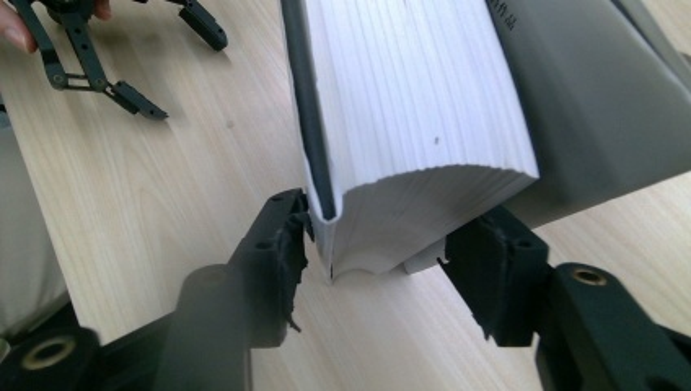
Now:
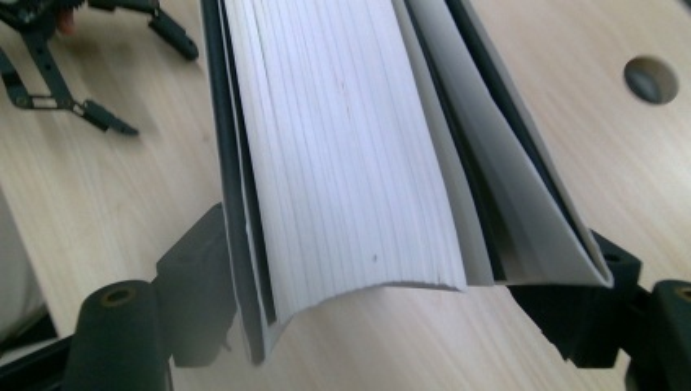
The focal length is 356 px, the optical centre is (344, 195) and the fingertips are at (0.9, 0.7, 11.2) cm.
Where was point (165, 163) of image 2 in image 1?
[189, 148]
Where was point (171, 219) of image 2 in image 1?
[194, 204]
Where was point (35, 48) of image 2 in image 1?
[72, 27]
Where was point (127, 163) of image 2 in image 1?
[152, 148]
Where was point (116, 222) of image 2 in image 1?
[138, 205]
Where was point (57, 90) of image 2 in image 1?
[92, 70]
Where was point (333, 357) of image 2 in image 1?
[359, 350]
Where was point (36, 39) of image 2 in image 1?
[74, 19]
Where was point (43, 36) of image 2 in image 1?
[80, 17]
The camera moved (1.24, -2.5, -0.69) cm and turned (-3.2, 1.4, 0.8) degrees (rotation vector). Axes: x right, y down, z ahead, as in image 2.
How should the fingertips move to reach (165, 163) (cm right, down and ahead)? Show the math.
Match in image 1: (189, 148)
Lens distortion: small
With the camera's turn undone = (189, 148) rotated by (3.2, -1.4, -0.8) degrees = (176, 129)
Shift in y = 129 - 163 = -34 px
Pixels from centre = 129 - 195 = -66 px
Depth = (focal length * move down - pixels from centre * move ahead) / shift = (356 * (-2.5) - (-66) * (-0.69)) / (-34) = (-890 - 45.54) / (-34) = -935.54 / (-34) = 27.5 cm
Right of the camera ~ -14.0 cm
Down from the camera ~ -2.4 cm
From the fingertips = (right, down, depth) - fingertips = (-14.0, -2.4, 27.5) - (0.9, 0.7, 11.2) = (-14.9, -3.1, 16.3) cm
If I closed now, would that point be between the fingertips? no
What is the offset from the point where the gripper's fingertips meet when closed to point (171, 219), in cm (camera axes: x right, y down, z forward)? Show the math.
Match in image 1: (194, 204)
Lens distortion: small
With the camera's turn undone = (194, 204) rotated by (3.2, -1.4, -0.8) degrees = (184, 186)
Shift in y = 186 - 219 = -33 px
Pixels from centre = 186 - 195 = -9 px
Depth = (focal length * move down - pixels from centre * move ahead) / shift = (356 * (-2.5) - (-9) * (-0.69)) / (-33) = (-890 - 6.21) / (-33) = -896.21 / (-33) = 27.2 cm
Right of the camera = (x - centre x) * depth / focal length = (171 - 344) * 27.2 / 356 = -13.2 cm
Down from the camera = (y - centre y) * depth / focal length = (219 - 195) * 27.2 / 356 = 1.8 cm
From the fingertips = (right, down, depth) - fingertips = (-13.2, 1.8, 27.2) - (0.9, 0.7, 11.2) = (-14.1, 1.1, 16.0) cm
If I closed now, would that point be between the fingertips? no
